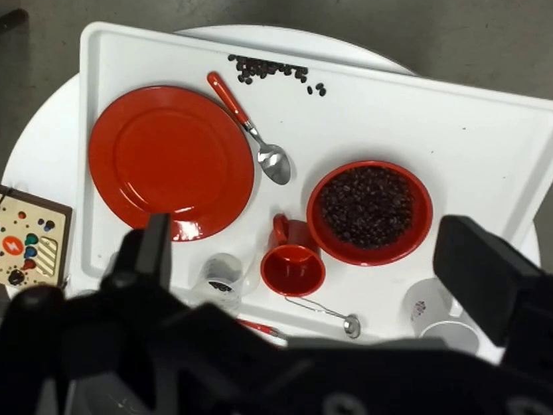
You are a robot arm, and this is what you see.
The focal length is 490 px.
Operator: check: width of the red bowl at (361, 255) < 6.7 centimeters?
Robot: No
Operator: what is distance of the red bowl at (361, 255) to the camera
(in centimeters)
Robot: 70.0
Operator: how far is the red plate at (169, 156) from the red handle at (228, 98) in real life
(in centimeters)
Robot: 12.9
